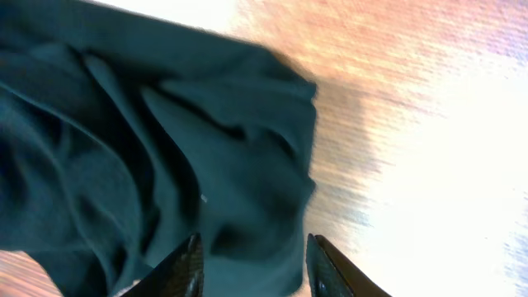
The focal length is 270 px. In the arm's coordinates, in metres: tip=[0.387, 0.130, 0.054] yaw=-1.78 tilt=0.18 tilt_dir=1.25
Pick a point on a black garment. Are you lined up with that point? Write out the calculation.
Black garment: pixel (158, 112)
Spot straight below the gripper: (278, 180)
Error right in the image ≈ -0.062 m
Error up in the image ≈ 0.032 m
Image right, in the arm's axes = (cos(yaw), sin(yaw)) = (cos(-1.78), sin(-1.78)) = (-0.208, -0.978)
Image up, in the arm's axes = (-sin(yaw), cos(yaw)) = (0.978, -0.208)
Move = error right · image right + error up · image up = -0.062 · (-0.208, -0.978) + 0.032 · (0.978, -0.208) = (0.044, 0.054) m
New position = tip + move = (0.387, 0.130) + (0.044, 0.054) = (0.431, 0.184) m
Distance to move = √(0.044² + 0.054²) = 0.070 m
Lined up (within 0.02 m)? 0.070 ≥ 0.02, so no
